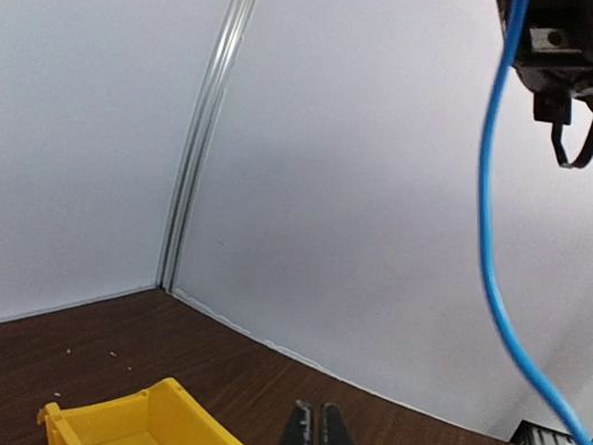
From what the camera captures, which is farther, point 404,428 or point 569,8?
point 404,428

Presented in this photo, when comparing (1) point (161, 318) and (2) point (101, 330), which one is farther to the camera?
(1) point (161, 318)

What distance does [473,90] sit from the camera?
509 millimetres

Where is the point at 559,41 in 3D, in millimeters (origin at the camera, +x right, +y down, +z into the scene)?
(98, -68, 108)

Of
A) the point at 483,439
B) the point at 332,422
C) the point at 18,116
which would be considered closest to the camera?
the point at 332,422

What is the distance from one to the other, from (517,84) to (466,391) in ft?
1.574

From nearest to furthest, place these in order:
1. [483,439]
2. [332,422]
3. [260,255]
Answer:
1. [332,422]
2. [483,439]
3. [260,255]

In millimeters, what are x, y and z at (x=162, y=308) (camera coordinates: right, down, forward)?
(-227, 144, 606)

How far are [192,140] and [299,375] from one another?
1.493 feet

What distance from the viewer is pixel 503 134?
49.4 centimetres

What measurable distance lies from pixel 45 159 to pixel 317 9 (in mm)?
506

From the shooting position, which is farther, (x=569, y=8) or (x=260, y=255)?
(x=260, y=255)

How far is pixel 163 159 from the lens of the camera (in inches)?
25.47

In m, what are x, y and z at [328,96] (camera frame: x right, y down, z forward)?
(0.052, -0.206, 0.602)

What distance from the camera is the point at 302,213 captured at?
62.2 centimetres

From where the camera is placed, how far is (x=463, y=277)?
52.1cm

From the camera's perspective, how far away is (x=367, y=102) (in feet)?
1.890

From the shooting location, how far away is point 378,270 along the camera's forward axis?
0.573 meters

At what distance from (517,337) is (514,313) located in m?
0.039

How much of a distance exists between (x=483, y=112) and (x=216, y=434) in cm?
53.2

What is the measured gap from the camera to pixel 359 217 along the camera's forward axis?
584 mm

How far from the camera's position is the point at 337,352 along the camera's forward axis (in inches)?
23.61

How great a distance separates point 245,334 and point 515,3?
1.927 feet
